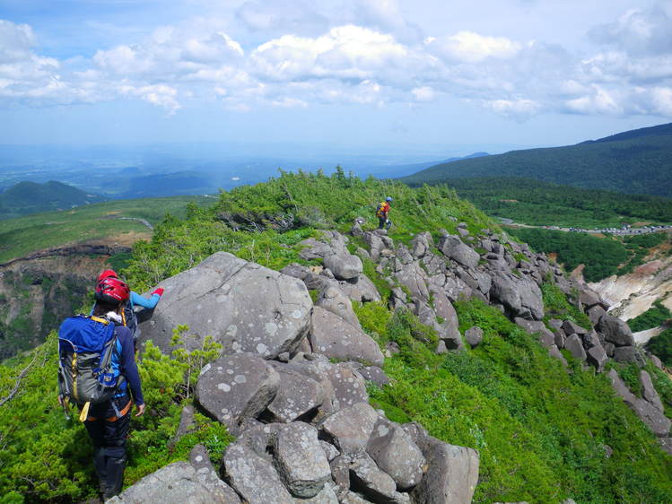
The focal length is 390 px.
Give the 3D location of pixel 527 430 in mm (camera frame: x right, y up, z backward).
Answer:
(6747, -6319, -13820)

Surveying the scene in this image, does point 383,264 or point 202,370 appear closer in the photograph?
point 202,370

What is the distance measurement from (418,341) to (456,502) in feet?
27.6

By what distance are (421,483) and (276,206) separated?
25.1 meters

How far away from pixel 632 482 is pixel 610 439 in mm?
2265

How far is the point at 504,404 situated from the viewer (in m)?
14.9

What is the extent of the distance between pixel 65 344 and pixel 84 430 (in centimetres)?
214

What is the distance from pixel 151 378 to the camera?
23.6 ft

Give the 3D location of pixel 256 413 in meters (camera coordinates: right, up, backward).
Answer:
(-1.59, -3.23, -7.81)

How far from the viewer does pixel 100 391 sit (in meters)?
5.64

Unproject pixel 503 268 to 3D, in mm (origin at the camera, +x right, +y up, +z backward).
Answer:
(11465, -1134, -26750)

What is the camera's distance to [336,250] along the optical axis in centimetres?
1911

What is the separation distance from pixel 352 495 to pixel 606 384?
773 inches

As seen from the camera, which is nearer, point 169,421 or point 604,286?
point 169,421

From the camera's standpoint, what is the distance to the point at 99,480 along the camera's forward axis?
632 centimetres

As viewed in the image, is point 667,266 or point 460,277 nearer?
point 460,277

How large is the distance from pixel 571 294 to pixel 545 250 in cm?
5073

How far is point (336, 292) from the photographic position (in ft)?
46.8

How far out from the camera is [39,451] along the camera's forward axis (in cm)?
616

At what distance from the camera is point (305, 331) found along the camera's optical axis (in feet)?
37.1

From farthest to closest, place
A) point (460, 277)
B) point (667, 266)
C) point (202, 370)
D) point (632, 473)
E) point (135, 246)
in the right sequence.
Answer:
1. point (667, 266)
2. point (135, 246)
3. point (460, 277)
4. point (632, 473)
5. point (202, 370)

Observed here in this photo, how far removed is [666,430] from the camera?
20.0 metres

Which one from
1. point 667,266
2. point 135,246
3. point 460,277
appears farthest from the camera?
point 667,266
